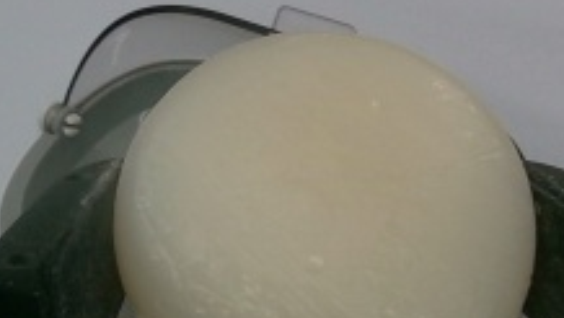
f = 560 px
need distance pixel (498, 47) to the soap bar located at (324, 233)
approx. 15 centimetres
the depth at pixel (498, 47)?
approx. 20 centimetres
how far apart pixel (291, 187) and pixel (549, 11)
approx. 17 centimetres
How far is pixel (425, 195) from where the picture was taken?
approx. 8 centimetres
Could you estimate how far the soap bar located at (324, 233) is from the camera?
approx. 8 centimetres
What is the depth value of pixel (291, 187)?
approx. 8 centimetres
